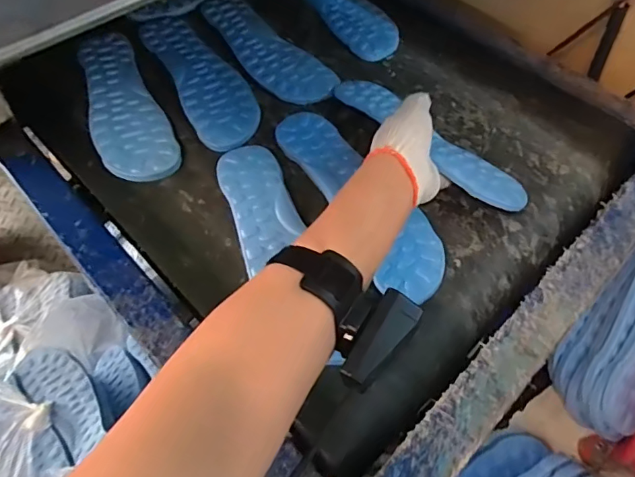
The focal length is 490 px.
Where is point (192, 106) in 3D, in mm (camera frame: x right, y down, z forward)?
(-147, -157, 584)

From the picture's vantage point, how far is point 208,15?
2.263ft

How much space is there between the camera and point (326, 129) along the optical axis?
1.836 feet

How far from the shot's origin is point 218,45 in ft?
2.139

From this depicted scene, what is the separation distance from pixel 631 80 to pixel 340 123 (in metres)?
0.358

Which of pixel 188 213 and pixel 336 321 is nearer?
pixel 336 321

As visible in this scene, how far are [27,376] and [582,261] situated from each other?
0.769m

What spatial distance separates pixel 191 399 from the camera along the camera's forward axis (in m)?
0.263

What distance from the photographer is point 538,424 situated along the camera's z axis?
487 millimetres

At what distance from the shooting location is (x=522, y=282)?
1.577 feet

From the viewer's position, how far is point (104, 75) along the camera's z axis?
0.618 metres

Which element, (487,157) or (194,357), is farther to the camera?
(487,157)

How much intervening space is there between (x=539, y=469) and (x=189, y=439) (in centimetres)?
31.3

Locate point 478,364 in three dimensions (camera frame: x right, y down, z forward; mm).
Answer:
(137, 106, 413)

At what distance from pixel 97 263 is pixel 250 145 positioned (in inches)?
7.88

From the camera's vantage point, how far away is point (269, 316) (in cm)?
30.1

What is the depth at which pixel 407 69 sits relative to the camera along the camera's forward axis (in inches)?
24.70

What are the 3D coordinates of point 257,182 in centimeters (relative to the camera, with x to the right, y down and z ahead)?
(-6.2, -5.9, 51.7)

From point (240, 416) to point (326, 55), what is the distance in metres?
0.519

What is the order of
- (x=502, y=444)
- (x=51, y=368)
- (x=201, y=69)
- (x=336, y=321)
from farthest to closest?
(x=51, y=368) > (x=201, y=69) > (x=502, y=444) > (x=336, y=321)

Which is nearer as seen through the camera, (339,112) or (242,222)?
(242,222)

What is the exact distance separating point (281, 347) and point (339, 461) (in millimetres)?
163

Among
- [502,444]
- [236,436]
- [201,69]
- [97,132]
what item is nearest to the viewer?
[236,436]
